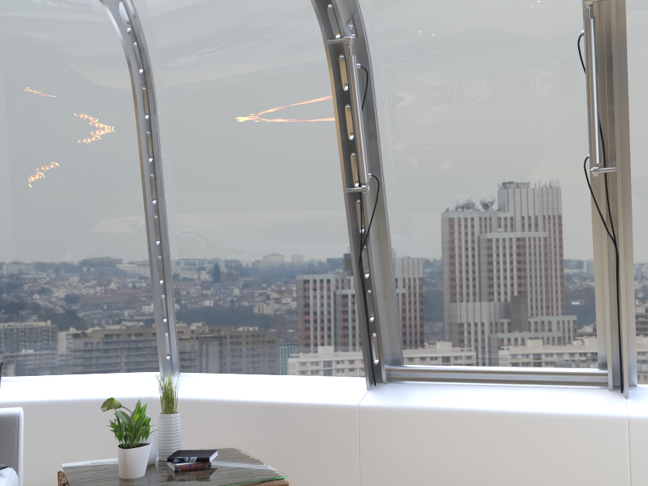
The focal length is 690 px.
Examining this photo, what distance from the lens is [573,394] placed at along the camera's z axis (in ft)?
12.9

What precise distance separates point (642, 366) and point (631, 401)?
0.37 meters

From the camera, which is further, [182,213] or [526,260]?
[182,213]

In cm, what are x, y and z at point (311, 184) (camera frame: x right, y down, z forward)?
(-8, -39, 460)

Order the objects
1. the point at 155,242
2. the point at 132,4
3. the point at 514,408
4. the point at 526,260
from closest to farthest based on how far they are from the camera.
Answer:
the point at 514,408 < the point at 526,260 < the point at 132,4 < the point at 155,242

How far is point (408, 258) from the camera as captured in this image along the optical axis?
445cm

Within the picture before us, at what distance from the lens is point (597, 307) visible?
13.2 feet

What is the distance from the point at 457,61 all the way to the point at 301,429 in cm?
246

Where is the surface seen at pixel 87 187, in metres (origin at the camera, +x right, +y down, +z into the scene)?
(-1.69, -0.39, 4.99)

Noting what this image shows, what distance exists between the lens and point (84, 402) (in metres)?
4.74

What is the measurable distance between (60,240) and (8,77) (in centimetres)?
116

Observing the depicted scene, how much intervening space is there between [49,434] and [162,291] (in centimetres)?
123

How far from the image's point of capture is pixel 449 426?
157 inches

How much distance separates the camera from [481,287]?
170 inches

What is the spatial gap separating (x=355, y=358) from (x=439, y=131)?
5.43 feet

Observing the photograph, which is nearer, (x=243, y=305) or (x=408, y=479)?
(x=408, y=479)

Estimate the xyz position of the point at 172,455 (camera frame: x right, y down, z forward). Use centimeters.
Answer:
(-79, 110, 356)

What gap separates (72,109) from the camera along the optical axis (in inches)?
191

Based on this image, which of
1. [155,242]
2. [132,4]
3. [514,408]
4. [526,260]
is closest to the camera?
[514,408]

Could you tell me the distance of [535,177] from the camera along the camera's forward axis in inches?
159

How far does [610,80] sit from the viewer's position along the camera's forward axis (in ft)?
12.3

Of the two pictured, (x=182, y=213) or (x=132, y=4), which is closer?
(x=132, y=4)

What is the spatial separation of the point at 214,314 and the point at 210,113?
1.46m
